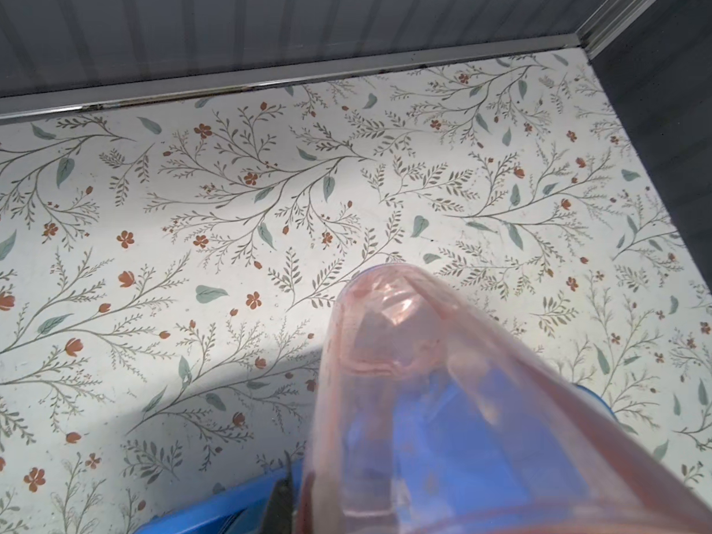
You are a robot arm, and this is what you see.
From the camera's viewpoint, the farther of pixel (253, 70) and pixel (259, 399) is pixel (253, 70).
From pixel (259, 399) to pixel (129, 87) it is 36.5cm.
Pixel (129, 87) lies at roughly 42.7cm from the camera.
